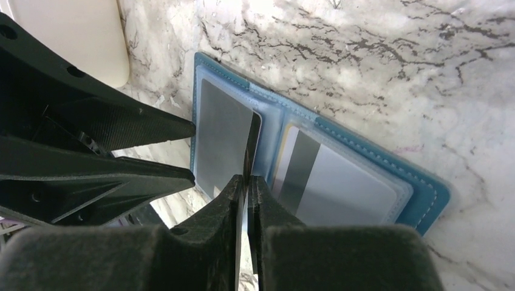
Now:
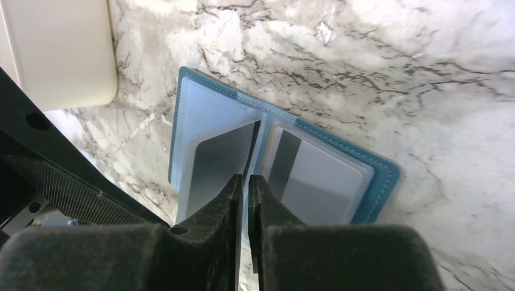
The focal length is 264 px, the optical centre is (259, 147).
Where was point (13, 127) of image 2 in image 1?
moved
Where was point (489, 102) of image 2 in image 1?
out of view
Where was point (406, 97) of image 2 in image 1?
[441, 70]
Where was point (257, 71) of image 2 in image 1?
[259, 44]
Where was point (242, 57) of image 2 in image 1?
[243, 28]
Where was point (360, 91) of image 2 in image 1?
[379, 65]
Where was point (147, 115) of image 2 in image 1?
[158, 97]
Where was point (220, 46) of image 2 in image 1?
[219, 17]
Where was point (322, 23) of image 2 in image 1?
out of view
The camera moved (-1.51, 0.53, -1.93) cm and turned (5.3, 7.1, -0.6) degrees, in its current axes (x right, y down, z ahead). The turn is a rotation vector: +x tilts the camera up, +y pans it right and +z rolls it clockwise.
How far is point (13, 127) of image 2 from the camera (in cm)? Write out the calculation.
In image 1: it moved, so can't triangulate
Depth ≈ 10.9 cm
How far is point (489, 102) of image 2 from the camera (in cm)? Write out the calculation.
In image 1: out of view, so can't triangulate
Depth ≈ 9.4 cm
